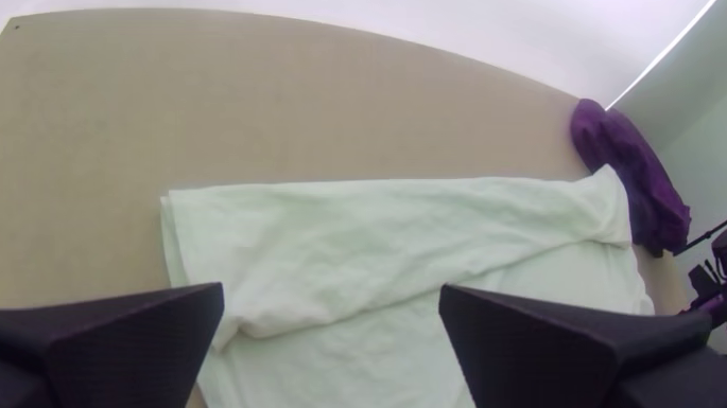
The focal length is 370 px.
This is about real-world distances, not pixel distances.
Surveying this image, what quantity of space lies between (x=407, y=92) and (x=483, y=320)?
1.280ft

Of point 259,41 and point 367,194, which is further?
point 259,41

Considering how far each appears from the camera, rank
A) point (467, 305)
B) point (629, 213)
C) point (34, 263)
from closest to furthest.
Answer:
point (467, 305) → point (34, 263) → point (629, 213)

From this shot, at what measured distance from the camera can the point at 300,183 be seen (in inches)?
11.93

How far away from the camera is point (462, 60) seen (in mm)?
548

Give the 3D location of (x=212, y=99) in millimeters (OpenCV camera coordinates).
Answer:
(-141, -100, 314)

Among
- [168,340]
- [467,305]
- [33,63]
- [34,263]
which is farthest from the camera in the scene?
[33,63]

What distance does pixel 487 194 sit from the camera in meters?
0.378

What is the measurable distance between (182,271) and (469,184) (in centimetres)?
28.8

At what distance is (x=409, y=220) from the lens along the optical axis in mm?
324

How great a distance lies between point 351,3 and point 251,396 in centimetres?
56.6

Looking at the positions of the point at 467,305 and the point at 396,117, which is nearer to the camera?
the point at 467,305

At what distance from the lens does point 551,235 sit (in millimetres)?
417

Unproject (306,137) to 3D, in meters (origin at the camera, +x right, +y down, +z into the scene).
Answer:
(-0.053, -0.063, 0.337)

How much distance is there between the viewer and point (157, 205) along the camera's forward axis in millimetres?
247

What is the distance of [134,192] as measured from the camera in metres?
0.242

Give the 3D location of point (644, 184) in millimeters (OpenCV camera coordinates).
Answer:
(513, -33, 519)

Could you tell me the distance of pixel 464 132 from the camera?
0.447 metres

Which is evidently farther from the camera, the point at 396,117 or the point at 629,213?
the point at 629,213

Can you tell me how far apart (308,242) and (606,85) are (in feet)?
3.682

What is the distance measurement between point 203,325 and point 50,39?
41.0 centimetres

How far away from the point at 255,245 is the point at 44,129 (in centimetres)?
22.3

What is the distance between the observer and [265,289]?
246 mm
